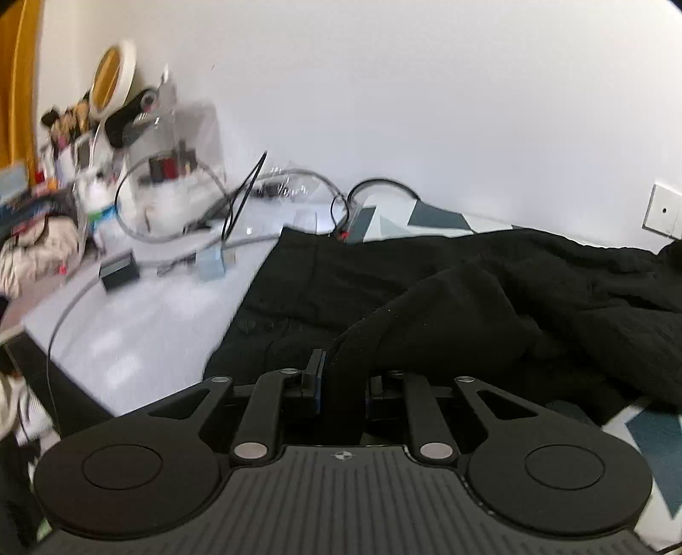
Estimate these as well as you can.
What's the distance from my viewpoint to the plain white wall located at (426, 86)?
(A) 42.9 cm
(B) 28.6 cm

(A) 42.9 cm

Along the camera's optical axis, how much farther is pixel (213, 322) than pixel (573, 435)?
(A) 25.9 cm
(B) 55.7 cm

(A) 25.9 cm

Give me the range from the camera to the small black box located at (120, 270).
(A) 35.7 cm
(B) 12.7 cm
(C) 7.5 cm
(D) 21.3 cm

(A) 35.7 cm

